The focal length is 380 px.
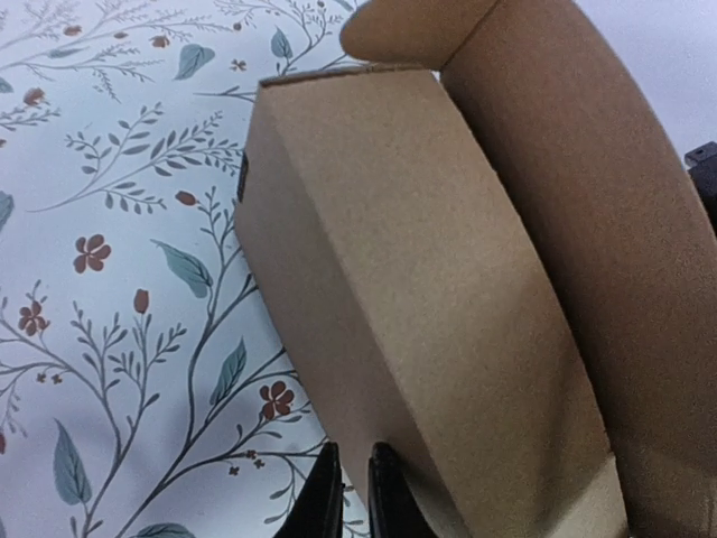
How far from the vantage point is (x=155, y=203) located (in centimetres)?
14.8

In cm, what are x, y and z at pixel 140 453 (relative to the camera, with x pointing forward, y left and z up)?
(11.4, 7.9, -7.0)

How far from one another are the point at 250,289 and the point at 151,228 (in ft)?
0.164

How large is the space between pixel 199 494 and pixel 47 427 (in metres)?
0.063

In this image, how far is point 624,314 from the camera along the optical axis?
83 mm

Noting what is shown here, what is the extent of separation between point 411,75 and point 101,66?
0.546 feet

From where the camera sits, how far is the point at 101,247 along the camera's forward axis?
0.131m

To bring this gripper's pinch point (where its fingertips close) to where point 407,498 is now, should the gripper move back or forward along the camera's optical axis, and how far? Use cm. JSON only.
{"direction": "back", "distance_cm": 2.7}

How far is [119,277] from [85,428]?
60 mm

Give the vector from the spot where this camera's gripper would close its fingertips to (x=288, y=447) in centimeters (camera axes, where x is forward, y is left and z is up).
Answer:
(4.9, 2.7, -2.2)

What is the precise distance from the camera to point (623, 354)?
0.282ft

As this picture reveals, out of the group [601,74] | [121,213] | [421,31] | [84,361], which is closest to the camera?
[601,74]

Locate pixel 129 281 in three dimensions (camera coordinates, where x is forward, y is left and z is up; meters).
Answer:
(0.133, 0.089, -0.008)

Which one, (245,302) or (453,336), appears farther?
(245,302)

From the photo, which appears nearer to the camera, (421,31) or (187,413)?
(421,31)

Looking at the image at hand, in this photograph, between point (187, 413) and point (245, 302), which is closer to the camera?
point (187, 413)

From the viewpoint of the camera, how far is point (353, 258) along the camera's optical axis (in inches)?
3.00

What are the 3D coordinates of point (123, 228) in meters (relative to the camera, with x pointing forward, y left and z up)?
(0.138, 0.096, 0.014)

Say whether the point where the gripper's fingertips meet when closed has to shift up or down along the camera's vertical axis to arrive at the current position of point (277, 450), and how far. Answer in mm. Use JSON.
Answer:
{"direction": "down", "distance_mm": 22}

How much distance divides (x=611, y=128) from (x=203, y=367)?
153 mm

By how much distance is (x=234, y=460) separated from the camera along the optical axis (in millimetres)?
130

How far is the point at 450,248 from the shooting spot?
8.3cm

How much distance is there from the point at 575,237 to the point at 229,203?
139 millimetres

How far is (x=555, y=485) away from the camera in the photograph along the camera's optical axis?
7.5 centimetres

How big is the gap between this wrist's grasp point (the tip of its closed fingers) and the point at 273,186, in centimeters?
7.5

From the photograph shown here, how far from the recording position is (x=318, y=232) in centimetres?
8.0

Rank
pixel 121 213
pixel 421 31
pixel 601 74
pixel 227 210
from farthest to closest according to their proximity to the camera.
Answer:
pixel 227 210
pixel 121 213
pixel 421 31
pixel 601 74
